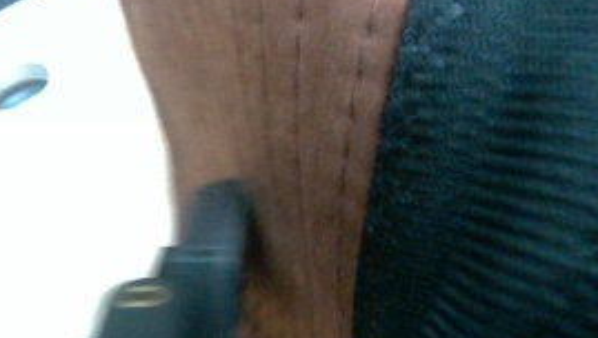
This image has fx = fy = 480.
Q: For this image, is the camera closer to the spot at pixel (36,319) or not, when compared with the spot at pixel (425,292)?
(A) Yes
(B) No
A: (B)
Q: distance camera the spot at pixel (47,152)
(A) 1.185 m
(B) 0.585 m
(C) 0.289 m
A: (C)
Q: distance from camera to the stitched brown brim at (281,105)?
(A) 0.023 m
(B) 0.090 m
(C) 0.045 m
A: (B)
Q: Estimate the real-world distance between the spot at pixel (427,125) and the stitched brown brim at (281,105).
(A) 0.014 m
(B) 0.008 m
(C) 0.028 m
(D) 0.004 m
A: (C)
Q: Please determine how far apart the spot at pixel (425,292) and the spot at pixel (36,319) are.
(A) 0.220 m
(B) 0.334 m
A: (A)
